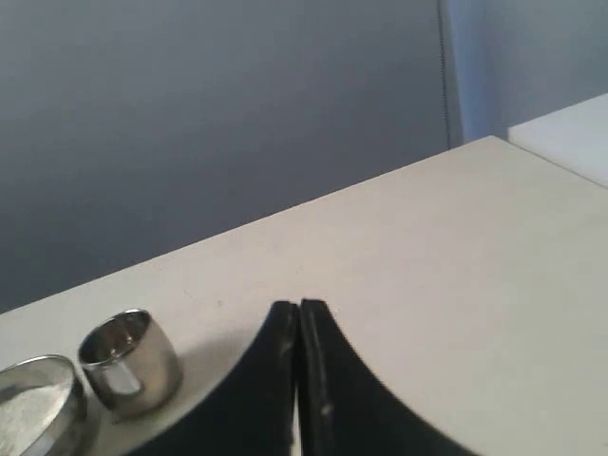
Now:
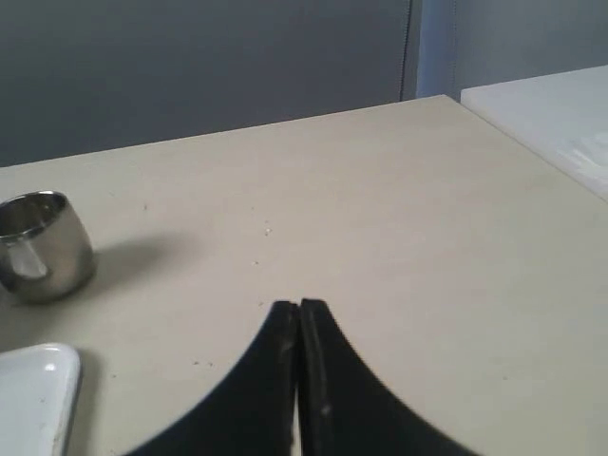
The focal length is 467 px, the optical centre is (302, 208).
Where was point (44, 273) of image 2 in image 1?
[138, 388]
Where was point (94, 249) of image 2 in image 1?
[178, 356]
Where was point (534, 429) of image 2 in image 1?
out of view
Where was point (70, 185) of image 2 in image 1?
[148, 293]
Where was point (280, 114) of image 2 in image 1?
[331, 180]
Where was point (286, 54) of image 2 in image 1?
[326, 124]
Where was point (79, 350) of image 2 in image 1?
out of view
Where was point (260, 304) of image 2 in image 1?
hidden
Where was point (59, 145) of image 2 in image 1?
[135, 248]
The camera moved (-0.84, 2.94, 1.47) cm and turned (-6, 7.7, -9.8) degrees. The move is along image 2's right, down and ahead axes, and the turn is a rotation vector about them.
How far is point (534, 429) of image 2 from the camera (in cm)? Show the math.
In image 1: out of view, so can't triangulate
Depth: about 26.8 cm
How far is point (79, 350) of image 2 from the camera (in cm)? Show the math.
In image 1: out of view, so can't triangulate
Depth: about 34.2 cm
